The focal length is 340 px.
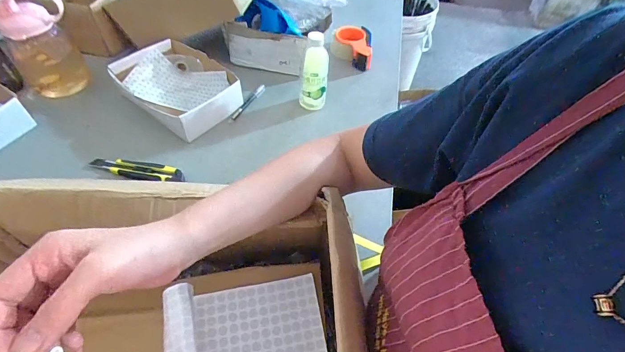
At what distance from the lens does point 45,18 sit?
0.70 m

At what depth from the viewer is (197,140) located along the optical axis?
27.13 inches

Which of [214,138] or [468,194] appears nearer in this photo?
[468,194]

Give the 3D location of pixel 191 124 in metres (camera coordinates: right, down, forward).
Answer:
(-0.232, -0.099, 0.669)

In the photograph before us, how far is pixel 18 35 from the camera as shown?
2.266 feet

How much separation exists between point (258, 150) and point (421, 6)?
1.11 meters

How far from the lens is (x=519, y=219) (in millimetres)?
204

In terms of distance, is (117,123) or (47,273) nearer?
(47,273)

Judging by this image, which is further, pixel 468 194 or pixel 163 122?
pixel 163 122

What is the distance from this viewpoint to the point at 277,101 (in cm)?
80.2

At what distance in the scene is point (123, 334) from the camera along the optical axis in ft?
1.25

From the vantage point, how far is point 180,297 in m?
0.37

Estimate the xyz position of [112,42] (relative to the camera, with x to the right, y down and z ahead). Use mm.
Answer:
(-487, -326, 859)

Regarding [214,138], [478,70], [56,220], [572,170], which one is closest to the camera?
[572,170]

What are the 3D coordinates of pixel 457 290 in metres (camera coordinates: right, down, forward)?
(0.092, 0.072, 0.212)

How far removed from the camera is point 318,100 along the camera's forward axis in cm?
76.8

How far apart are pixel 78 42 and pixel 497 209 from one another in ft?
3.20

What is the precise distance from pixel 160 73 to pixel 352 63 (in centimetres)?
47.0

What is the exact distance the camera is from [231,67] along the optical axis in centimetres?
88.7

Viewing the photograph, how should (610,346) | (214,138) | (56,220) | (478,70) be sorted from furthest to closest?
(214,138), (56,220), (478,70), (610,346)

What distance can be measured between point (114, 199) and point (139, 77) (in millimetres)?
511

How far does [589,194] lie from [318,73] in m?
0.59

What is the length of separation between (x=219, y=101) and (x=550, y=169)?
60.8 cm
